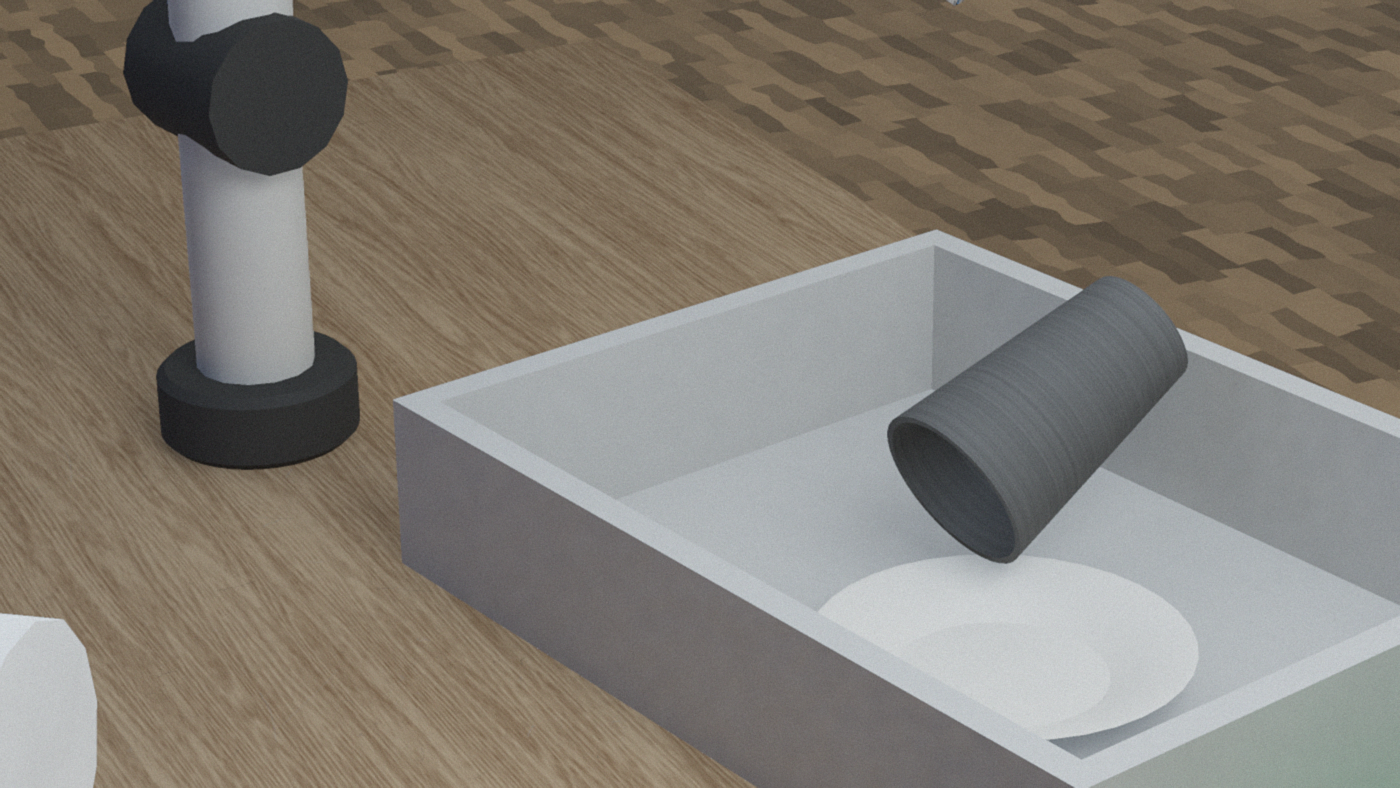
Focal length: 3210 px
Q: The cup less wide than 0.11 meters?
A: yes
